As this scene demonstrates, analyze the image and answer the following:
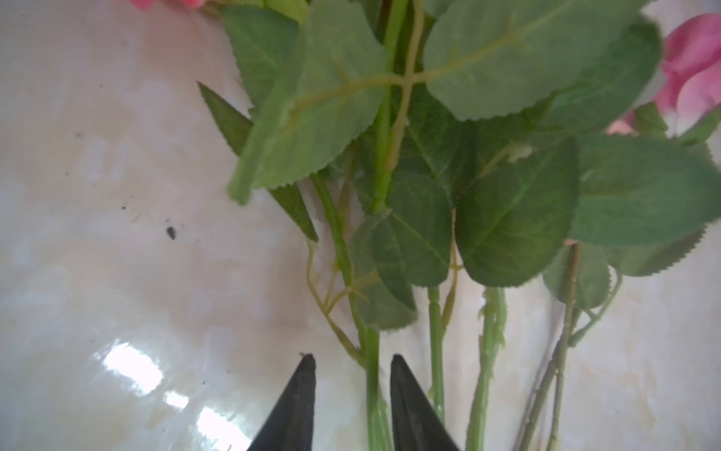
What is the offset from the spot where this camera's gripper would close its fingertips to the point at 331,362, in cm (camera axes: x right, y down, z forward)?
(-0.9, 0.7, 1.8)

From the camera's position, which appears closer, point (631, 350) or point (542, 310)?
point (542, 310)

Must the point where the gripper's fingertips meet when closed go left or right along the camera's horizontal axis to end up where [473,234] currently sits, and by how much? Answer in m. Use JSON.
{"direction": "right", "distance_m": 0.043}

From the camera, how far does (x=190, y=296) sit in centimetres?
9.7

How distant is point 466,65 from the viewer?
68 millimetres

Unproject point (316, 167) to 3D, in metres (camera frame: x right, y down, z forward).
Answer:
(-0.009, -0.014, 0.066)

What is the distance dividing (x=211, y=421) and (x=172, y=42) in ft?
0.449

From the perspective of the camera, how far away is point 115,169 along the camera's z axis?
89mm

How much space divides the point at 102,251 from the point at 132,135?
4.0 cm

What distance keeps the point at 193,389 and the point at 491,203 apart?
0.127 meters

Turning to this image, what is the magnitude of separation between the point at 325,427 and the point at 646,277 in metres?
0.241

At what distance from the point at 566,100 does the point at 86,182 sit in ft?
0.504

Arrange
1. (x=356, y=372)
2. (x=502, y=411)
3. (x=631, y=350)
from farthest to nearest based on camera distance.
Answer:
(x=631, y=350)
(x=502, y=411)
(x=356, y=372)

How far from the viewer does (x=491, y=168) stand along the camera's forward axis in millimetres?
84

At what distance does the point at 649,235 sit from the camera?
0.061m

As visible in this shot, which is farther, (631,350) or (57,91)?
(631,350)

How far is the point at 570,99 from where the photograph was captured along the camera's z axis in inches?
2.73

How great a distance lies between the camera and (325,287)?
11.1 cm

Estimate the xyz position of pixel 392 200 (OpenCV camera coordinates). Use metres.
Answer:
(0.013, -0.007, 0.083)

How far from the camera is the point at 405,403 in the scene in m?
0.073

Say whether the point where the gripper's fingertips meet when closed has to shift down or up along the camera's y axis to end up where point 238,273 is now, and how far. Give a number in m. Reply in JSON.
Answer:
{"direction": "up", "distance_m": 0.032}

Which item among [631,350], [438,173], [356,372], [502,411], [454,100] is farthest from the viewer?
[631,350]

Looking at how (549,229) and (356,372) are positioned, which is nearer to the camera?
(549,229)

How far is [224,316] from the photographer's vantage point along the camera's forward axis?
0.100 metres

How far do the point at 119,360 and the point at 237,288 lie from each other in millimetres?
45

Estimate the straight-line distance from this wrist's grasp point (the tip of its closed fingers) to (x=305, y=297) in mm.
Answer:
32

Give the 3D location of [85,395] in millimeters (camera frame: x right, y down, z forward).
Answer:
(-94, 56, 88)
